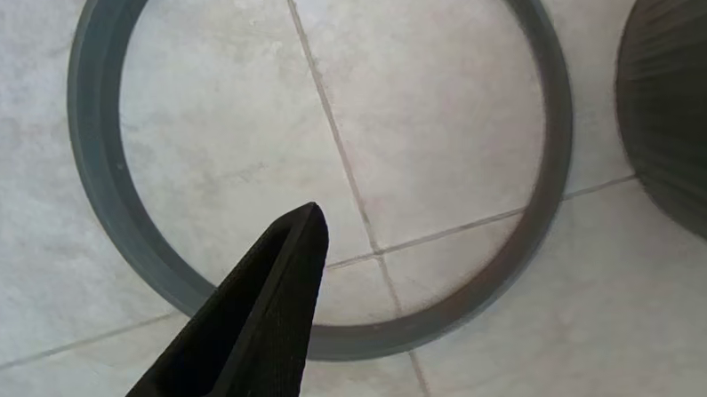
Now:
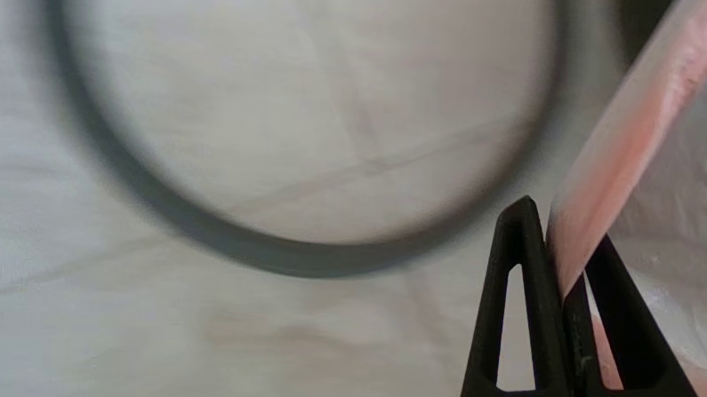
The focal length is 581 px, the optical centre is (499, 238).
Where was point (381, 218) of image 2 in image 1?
[383, 303]
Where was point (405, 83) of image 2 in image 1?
[409, 176]
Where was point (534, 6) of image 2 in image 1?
[535, 105]
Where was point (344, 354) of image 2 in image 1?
out of view
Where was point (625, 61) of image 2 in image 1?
[626, 156]
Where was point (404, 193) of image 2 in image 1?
[406, 279]
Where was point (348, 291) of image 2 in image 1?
[348, 373]
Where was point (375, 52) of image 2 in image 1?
[382, 147]
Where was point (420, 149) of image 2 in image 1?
[422, 238]
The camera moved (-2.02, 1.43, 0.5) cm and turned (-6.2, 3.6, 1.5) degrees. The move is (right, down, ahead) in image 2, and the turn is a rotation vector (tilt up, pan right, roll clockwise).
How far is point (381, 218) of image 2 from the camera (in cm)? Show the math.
Match in image 1: (383, 303)
Lens distortion: small
With the camera's turn undone = (383, 303) rotated by (6.2, -3.6, -1.5) degrees = (346, 244)
Disparity in x = 346 − 381 = -35 px
Pixels from centre = 346 − 499 = -153 px
Depth = (focal length × move right − pixels from centre × move ahead) ÷ disparity = (581 × (-2.02) − (-153) × 0.5) ÷ (-35) = (-1173.62 − (-76.5)) ÷ (-35) = -1097.12 ÷ (-35) = 31.3 cm
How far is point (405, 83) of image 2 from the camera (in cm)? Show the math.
Match in image 1: (409, 176)
Lens distortion: small
With the camera's turn undone = (409, 176) rotated by (6.2, -3.6, -1.5) degrees = (367, 113)
Disparity in x = 367 − 405 = -38 px
Pixels from centre = 367 − 499 = -132 px
Depth = (focal length × move right − pixels from centre × move ahead) ÷ disparity = (581 × (-2.02) − (-132) × 0.5) ÷ (-38) = (-1173.62 − (-66)) ÷ (-38) = -1107.62 ÷ (-38) = 29.1 cm
